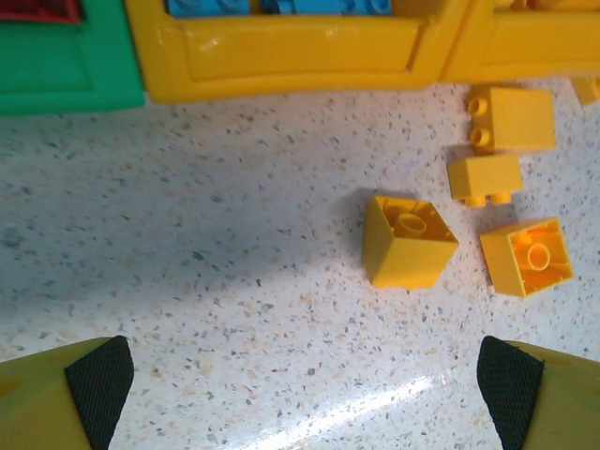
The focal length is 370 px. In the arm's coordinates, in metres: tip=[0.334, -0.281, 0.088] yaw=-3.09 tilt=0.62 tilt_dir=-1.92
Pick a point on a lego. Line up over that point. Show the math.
Lego: pixel (409, 246)
Spot straight below the gripper: (262, 314)
Offset right in the picture ≈ 0.057 m
Offset up in the picture ≈ 0.030 m
Picture right, in the arm's axes = (cos(yaw), sin(yaw)) = (cos(-3.09), sin(-3.09)) = (-0.999, -0.052)
Picture up, in the arm's axes = (-sin(yaw), cos(yaw)) = (0.052, -0.999)
Move = offset right · picture right + offset up · picture up = 0.057 · (-0.999, -0.052) + 0.030 · (0.052, -0.999) = (-0.055, -0.033) m
Goal = tip + move = (0.334, -0.281) + (-0.055, -0.033) = (0.279, -0.314) m
Distance to move = √((-0.055)² + (-0.033)²) = 0.064 m
Lined up already (within 0.02 m)? 0.064 ≥ 0.02, so no
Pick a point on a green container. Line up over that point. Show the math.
Green container: pixel (57, 67)
Spot straight below the gripper: (262, 314)
Offset right in the picture ≈ -0.071 m
Offset up in the picture ≈ 0.084 m
Picture right, in the arm's axes = (cos(yaw), sin(yaw)) = (cos(-3.09), sin(-3.09)) = (-0.999, -0.052)
Picture up, in the arm's axes = (-sin(yaw), cos(yaw)) = (0.052, -0.999)
Move = offset right · picture right + offset up · picture up = -0.071 · (-0.999, -0.052) + 0.084 · (0.052, -0.999) = (0.075, -0.080) m
Goal = tip + move = (0.334, -0.281) + (0.075, -0.080) = (0.409, -0.361) m
Distance to move = √(0.075² + (-0.080)²) = 0.110 m
Lined up already (within 0.02 m)? 0.110 ≥ 0.02, so no
